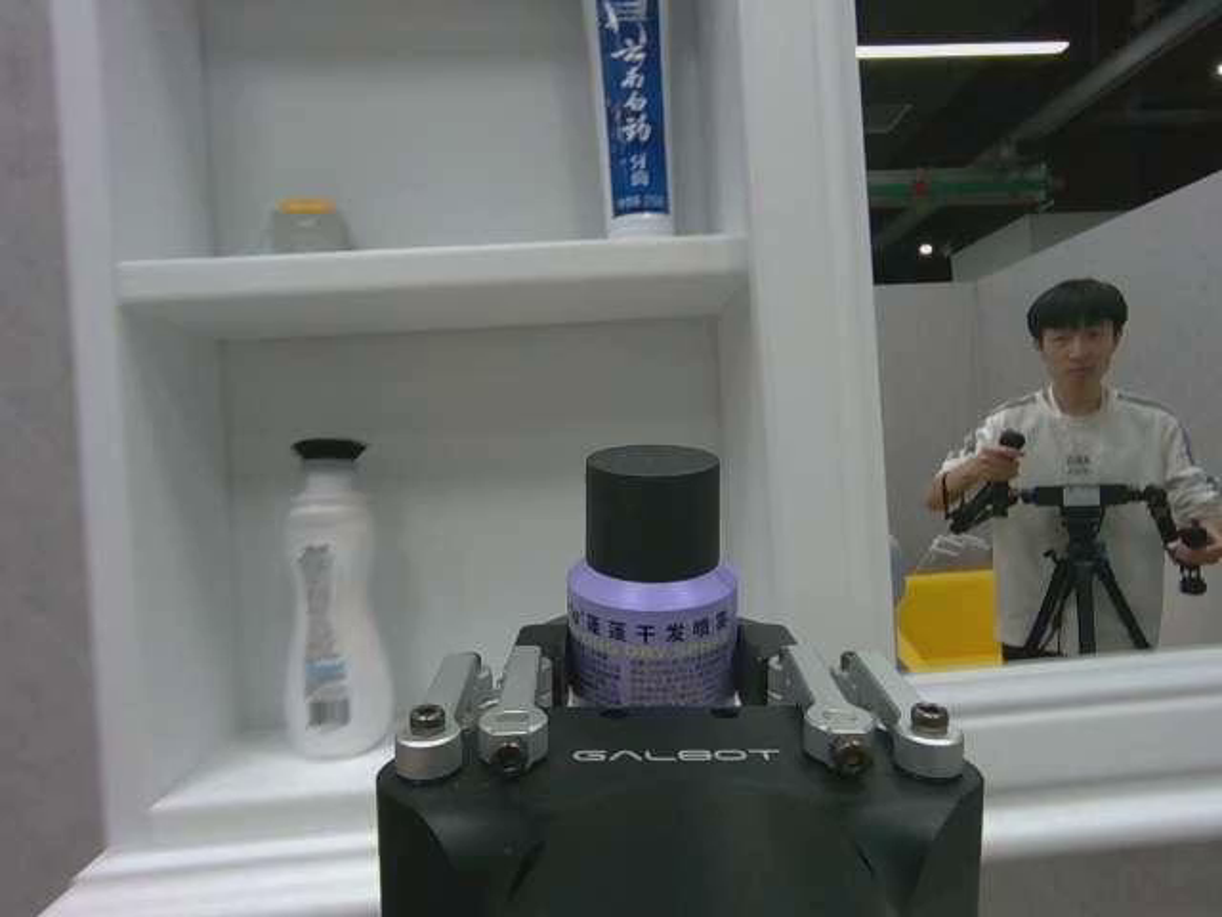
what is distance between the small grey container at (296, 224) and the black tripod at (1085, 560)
187.1 centimetres
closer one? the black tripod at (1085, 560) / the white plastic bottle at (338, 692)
the white plastic bottle
